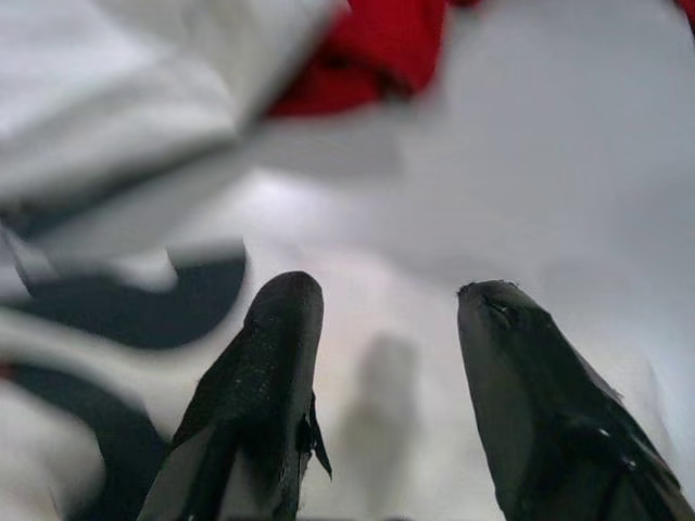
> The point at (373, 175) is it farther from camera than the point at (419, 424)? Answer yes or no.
yes
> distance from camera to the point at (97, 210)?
20.5 centimetres
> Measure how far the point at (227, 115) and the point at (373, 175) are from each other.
7.8 centimetres
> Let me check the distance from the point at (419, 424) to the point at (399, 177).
11.3 centimetres
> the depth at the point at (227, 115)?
21.6 centimetres
